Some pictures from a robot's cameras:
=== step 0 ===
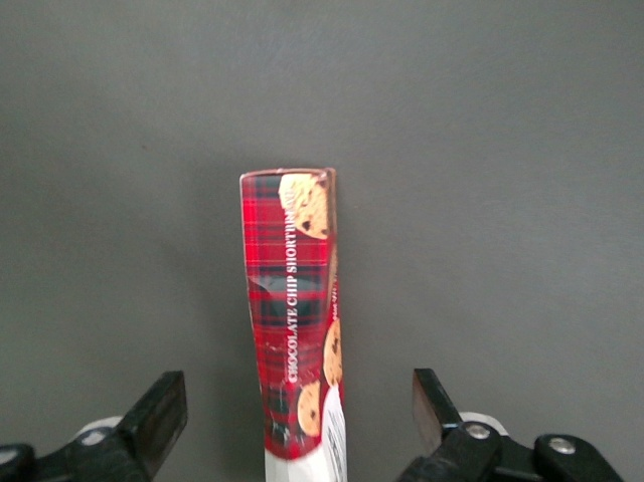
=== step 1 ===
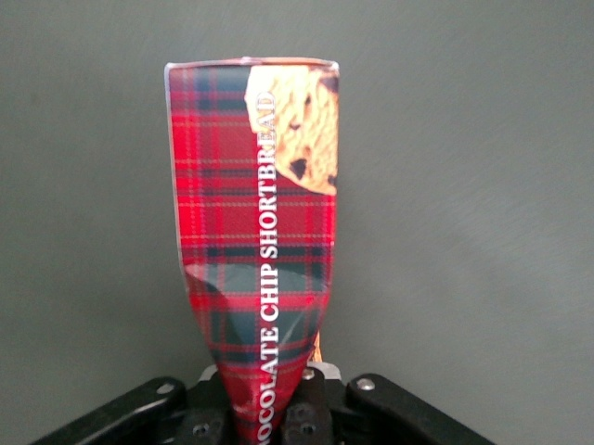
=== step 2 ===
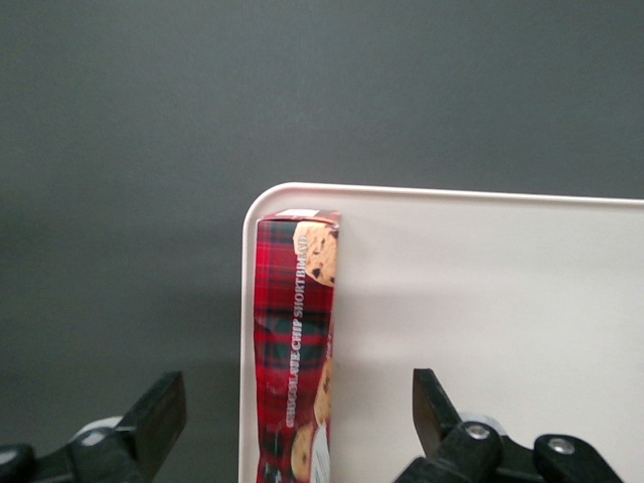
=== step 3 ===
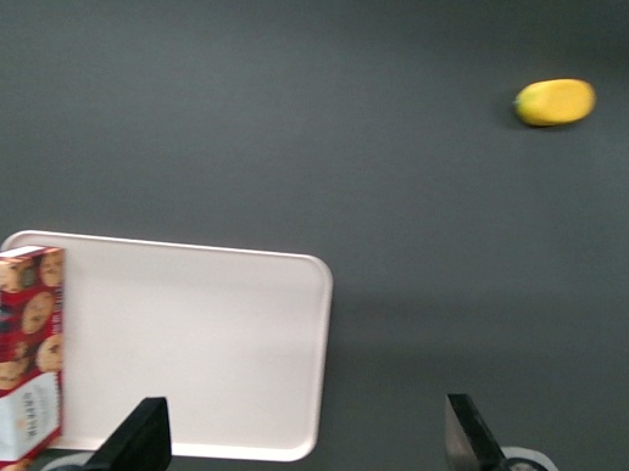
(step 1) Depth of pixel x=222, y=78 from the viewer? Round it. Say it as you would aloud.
Eight centimetres

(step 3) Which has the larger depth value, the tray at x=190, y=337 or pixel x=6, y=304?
The tray at x=190, y=337

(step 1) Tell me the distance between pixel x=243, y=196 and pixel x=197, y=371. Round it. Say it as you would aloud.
Thirteen centimetres

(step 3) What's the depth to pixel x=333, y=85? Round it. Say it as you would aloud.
Fifty-three centimetres

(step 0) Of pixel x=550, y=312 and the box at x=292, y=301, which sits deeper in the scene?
Pixel x=550, y=312

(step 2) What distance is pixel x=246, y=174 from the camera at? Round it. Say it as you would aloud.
Twenty-four centimetres

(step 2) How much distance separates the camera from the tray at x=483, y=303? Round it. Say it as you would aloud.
Twenty-five centimetres

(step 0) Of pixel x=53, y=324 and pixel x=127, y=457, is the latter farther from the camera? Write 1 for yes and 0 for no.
0

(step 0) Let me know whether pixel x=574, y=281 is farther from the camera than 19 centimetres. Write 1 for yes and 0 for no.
1

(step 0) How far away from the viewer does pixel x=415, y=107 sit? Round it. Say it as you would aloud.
Twenty-four centimetres

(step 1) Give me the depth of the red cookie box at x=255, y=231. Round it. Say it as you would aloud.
Nine centimetres

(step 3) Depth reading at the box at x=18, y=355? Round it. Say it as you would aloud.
Forty-nine centimetres

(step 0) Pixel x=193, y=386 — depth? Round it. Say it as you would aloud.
Twenty-eight centimetres

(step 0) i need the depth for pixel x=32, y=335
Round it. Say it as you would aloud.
Twenty-seven centimetres

